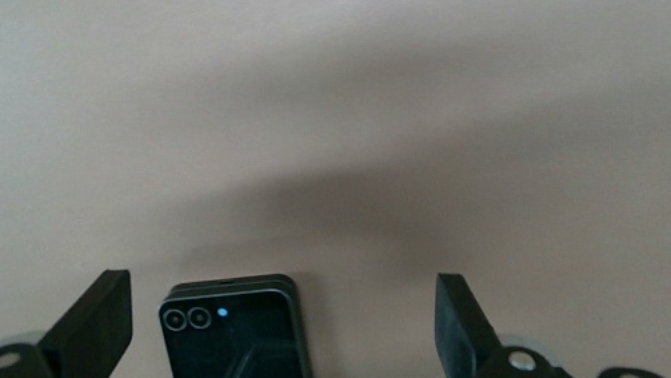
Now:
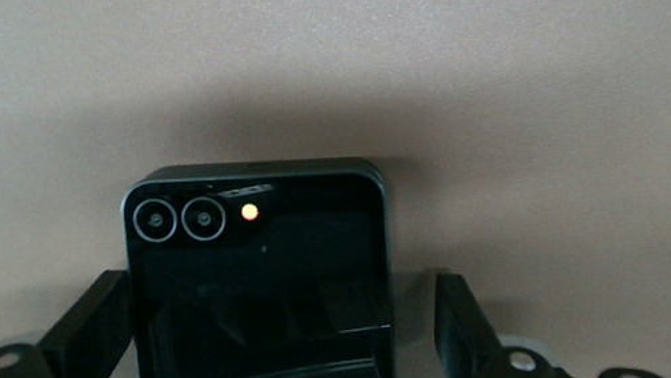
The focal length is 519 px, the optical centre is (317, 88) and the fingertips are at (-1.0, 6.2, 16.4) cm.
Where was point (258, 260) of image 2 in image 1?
[230, 335]
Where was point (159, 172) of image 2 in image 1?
[174, 290]
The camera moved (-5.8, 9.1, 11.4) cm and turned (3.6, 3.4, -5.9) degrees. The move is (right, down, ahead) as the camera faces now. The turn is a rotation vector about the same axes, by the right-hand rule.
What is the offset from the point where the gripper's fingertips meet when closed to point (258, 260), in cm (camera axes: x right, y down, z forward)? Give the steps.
Same point in image 1: (230, 335)
Lens distortion: small
Without the rotation = (230, 335) rotated by (-3.6, -3.4, 5.9) degrees = (167, 367)
Parallax in y = 367 - 260 = 107 px
Pixels from centre = 367 - 88 = 279 px
Depth = (focal length · move down - pixels from centre · move ahead) / parallax = (519 · 9.1 - 279 · 11.4) / 107 = (4722.9 - 3180.6) / 107 = 1542.3 / 107 = 14.4 cm
Right of the camera = (x - centre x) · depth / focal length = (258 - 317) · 14.4 / 519 = -1.6 cm
Down from the camera = (y - centre y) · depth / focal length = (260 - 88) · 14.4 / 519 = 4.8 cm
Offset = (right, down, depth) - fingertips = (-1.6, 4.8, 14.4) - (-1.0, 6.2, 16.4) = (-0.6, -1.4, -2.0) cm
Would closing now pinch that exact spot? maybe
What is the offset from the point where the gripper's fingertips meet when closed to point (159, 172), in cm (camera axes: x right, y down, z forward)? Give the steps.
Same point in image 1: (174, 290)
Lens distortion: small
Without the rotation = (174, 290) rotated by (-3.6, -3.4, 5.9) degrees = (113, 315)
Parallax in y = 315 - 172 = 143 px
Pixels from centre = 315 - 88 = 227 px
Depth = (focal length · move down - pixels from centre · move ahead) / parallax = (519 · 9.1 - 227 · 11.4) / 143 = (4722.9 - 2587.8) / 143 = 2135.1 / 143 = 14.9 cm
Right of the camera = (x - centre x) · depth / focal length = (159 - 317) · 14.9 / 519 = -4.5 cm
Down from the camera = (y - centre y) · depth / focal length = (172 - 88) · 14.9 / 519 = 2.4 cm
Offset = (right, down, depth) - fingertips = (-4.5, 2.4, 14.9) - (-1.0, 6.2, 16.4) = (-3.5, -3.8, -1.5) cm
Would closing now pinch that exact spot? no
